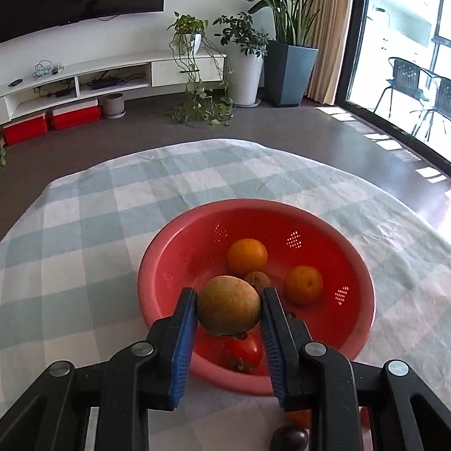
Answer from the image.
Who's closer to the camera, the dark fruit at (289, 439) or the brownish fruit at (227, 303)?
brownish fruit
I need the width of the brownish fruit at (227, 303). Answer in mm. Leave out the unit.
26
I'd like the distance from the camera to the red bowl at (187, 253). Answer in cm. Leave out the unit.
26.7
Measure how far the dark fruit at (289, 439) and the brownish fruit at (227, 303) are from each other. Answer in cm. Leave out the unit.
13.6
